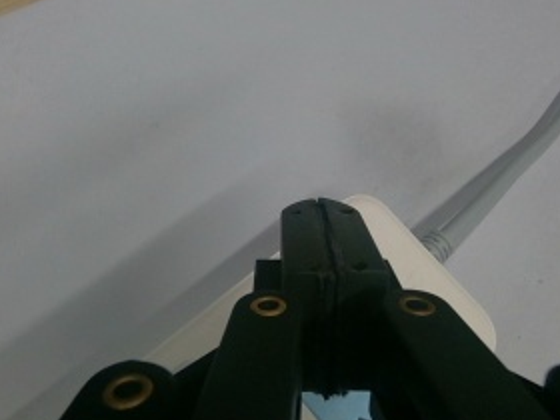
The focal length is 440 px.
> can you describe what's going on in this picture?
a black gripper with its jaws closed is reaching over a whitish object with rounded corners. a pale cable runs from that object toward the right edge, and the surface around it is plain and light with soft shadows.
> I'd like the distance from the camera to the strip near <423, 259>. No need to be exact. Answer in a sentence.
In this image, the depth of the strip near <423, 259> is roughly 15 centimetres.
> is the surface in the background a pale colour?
yes, it's a plain pale grey or white surface.
> How far back from the lens is the point at <417, 151>? No need to be exact. Answer in a sentence.
The point at <417, 151> appears at a camera distance of 21 centimetres.
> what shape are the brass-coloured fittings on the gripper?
round, like little rings
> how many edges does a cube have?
twelve edges
> Quick one: depth of the point at <367, 101>? No need to be exact. Answer in a sentence.
The camera sees the point at <367, 101> at a depth of 21 centimetres.
